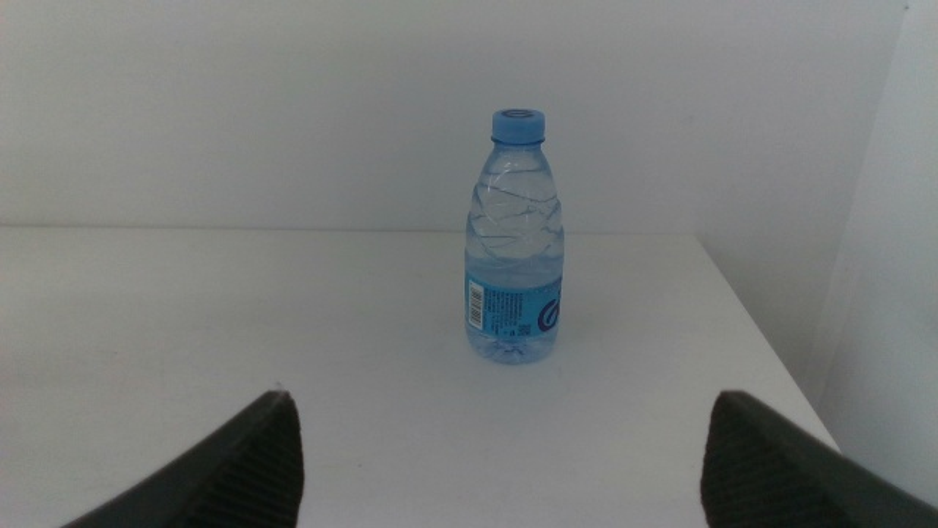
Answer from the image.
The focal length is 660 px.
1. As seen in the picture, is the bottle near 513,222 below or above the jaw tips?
Above
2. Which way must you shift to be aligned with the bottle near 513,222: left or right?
Right
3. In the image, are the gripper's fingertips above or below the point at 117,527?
Above
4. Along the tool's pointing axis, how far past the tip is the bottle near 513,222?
Roughly 29.0 centimeters
